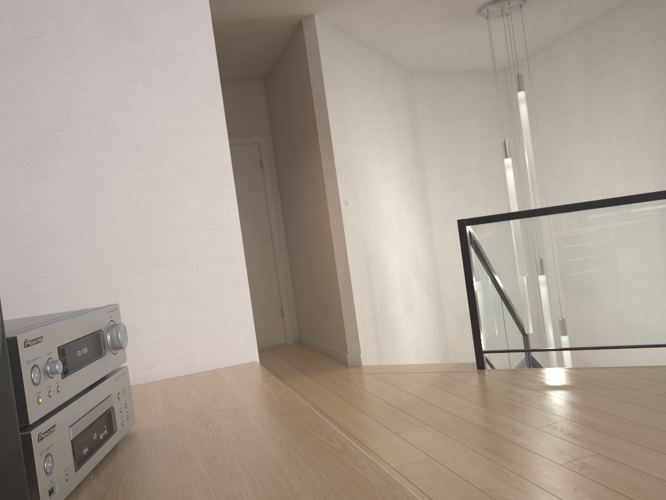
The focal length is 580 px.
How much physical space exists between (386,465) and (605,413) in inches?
42.8

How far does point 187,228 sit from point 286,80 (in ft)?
13.8

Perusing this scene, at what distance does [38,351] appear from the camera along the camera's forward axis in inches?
21.5

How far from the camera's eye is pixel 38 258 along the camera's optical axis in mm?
1057

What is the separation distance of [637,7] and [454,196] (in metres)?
2.48

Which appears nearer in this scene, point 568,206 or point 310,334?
point 568,206

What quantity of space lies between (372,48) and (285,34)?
1.00 metres

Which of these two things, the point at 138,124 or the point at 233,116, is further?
the point at 233,116

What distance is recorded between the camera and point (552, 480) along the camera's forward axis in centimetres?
210

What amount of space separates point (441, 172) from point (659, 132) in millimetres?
2210

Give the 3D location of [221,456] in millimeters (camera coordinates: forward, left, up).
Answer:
(640, 124, -229)

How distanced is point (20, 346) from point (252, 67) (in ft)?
17.3

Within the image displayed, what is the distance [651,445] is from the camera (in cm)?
228

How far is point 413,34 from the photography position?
16.8 ft

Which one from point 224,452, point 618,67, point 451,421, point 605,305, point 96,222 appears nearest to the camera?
point 224,452

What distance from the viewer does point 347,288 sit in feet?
14.5

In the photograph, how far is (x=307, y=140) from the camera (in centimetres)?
473

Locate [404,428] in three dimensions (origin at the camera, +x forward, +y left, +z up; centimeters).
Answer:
(288, -36, -89)

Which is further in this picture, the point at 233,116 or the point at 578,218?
the point at 233,116

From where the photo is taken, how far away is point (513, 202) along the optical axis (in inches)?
185

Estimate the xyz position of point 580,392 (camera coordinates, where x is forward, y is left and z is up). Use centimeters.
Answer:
(306, -131, -75)

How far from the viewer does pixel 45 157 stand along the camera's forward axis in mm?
1065

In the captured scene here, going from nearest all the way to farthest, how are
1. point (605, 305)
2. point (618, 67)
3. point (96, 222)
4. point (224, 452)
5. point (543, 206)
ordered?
point (224, 452) < point (96, 222) < point (605, 305) < point (618, 67) < point (543, 206)
